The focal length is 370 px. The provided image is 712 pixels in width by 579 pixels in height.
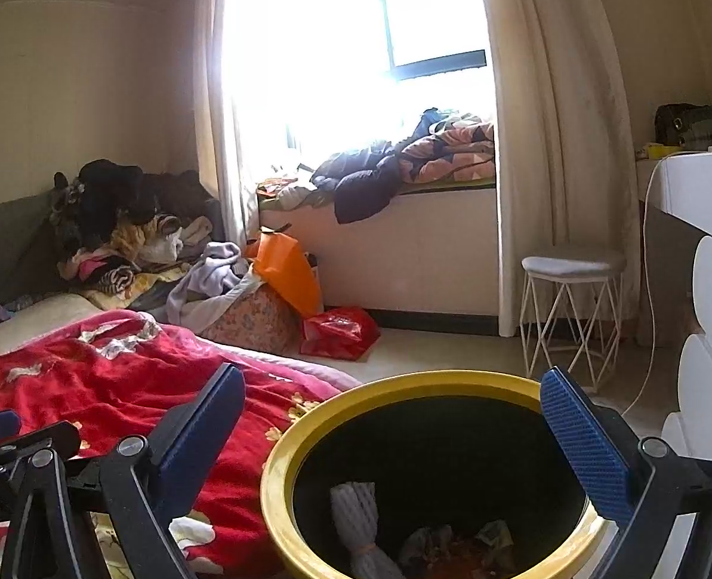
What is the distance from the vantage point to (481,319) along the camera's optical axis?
1548 mm

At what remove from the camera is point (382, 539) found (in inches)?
14.13

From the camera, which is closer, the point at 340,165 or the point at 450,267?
the point at 450,267

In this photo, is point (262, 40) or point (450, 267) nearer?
point (450, 267)

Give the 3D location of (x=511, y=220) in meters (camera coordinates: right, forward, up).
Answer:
(0.518, 1.129, 0.228)

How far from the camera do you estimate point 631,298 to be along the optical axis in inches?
42.42

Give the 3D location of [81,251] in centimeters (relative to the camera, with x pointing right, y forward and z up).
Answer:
(-139.3, 145.3, 16.1)

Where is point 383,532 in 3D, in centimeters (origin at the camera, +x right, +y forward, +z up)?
(2.4, 36.3, -28.7)

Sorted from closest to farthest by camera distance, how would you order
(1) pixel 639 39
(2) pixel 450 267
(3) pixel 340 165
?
(1) pixel 639 39 < (2) pixel 450 267 < (3) pixel 340 165

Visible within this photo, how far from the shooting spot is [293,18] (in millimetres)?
2244

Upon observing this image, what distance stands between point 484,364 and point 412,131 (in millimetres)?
1072

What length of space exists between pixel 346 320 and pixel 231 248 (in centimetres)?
67.0

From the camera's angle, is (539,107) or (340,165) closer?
(539,107)

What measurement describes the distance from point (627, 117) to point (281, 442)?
1.36 m

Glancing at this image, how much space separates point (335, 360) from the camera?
1579 mm

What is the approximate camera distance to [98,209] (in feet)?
5.00

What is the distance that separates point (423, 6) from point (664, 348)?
2.35 meters

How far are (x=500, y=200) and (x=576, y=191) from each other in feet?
0.99

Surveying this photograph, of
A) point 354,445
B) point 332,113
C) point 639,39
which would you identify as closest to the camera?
point 354,445

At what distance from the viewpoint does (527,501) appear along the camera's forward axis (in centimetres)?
30.8

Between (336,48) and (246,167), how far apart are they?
1131 millimetres

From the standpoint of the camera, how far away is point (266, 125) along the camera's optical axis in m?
2.20

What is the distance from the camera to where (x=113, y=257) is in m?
1.59
